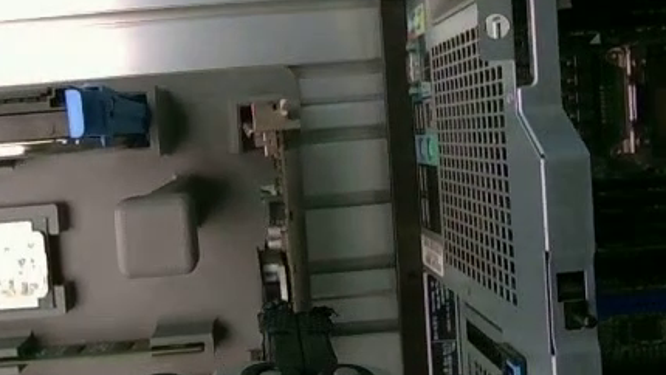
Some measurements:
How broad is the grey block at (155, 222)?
Around 3.0cm.
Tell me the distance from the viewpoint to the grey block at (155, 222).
Around 22.4cm.
